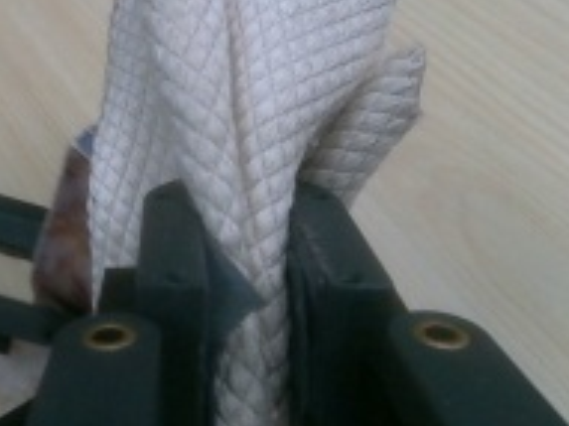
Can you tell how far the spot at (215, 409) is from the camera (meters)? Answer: Close to 0.082 meters.
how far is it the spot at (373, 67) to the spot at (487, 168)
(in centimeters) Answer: Roughly 15.9 centimeters in a straight line.
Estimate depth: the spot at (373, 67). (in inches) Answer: The spot at (373, 67) sits about 4.2 inches away.
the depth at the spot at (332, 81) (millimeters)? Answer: 97 millimeters or so.
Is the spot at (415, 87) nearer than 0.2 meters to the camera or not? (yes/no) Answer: yes
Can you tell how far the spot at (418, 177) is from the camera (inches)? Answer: Approximately 9.8 inches.
